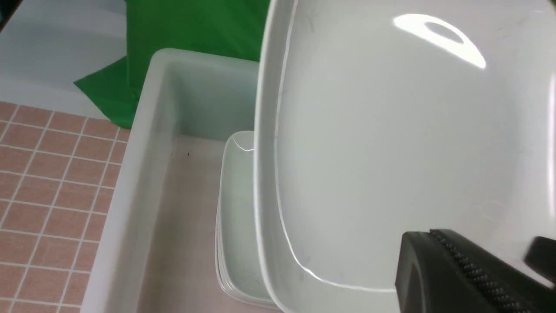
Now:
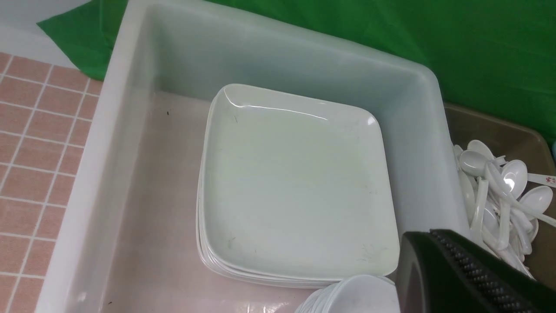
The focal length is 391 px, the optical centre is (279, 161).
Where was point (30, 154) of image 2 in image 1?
[68, 197]
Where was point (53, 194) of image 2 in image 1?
[88, 231]
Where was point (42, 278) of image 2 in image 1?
[79, 307]
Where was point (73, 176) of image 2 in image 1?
[105, 215]
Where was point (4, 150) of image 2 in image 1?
[46, 194]
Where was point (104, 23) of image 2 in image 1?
[131, 78]
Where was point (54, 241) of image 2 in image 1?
[88, 273]
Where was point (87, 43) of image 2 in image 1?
[117, 96]
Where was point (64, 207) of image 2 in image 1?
[97, 242]
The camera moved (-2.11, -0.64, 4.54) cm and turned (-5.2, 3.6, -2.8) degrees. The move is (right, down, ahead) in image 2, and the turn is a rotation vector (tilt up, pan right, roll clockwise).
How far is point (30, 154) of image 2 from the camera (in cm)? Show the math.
In image 1: (68, 197)
Lens distortion: small
Without the rotation = (68, 197) rotated by (5.2, -3.6, 2.8) degrees = (35, 151)
Shift in x = 35 - 30 = 5 px, too small to triangulate
Depth by eye ≈ 46.9 cm
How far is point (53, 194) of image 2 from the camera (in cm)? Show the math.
In image 1: (88, 231)
Lens distortion: small
Without the rotation = (88, 231) rotated by (5.2, -3.6, 2.8) degrees = (56, 186)
Shift in y = 186 - 194 = -8 px, too small to triangulate
Depth by eye ≈ 45.6 cm
